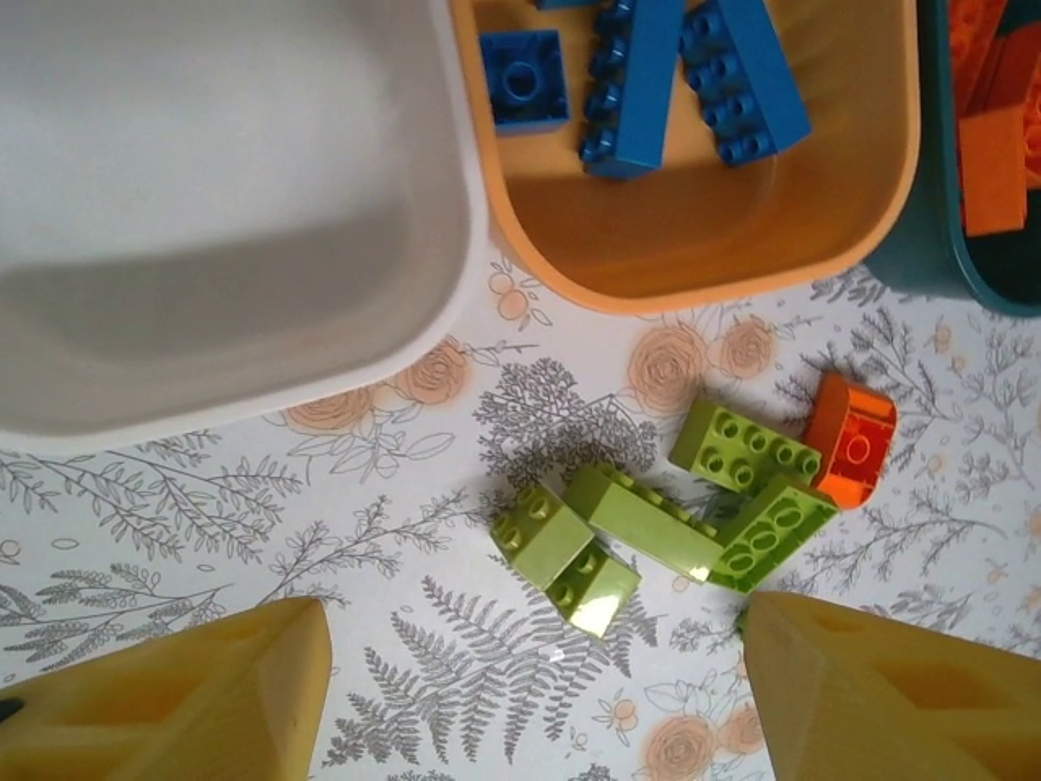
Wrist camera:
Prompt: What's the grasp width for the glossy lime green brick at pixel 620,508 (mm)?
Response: about 24 mm

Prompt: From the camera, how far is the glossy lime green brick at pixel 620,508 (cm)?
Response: about 25.2 cm

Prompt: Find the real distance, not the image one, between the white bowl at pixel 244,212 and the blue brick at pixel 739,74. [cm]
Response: about 19.2 cm

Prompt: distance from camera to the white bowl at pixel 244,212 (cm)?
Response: about 22.5 cm

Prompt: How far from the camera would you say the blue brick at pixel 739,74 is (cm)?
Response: about 24.1 cm

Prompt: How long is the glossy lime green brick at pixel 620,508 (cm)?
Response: about 6.8 cm

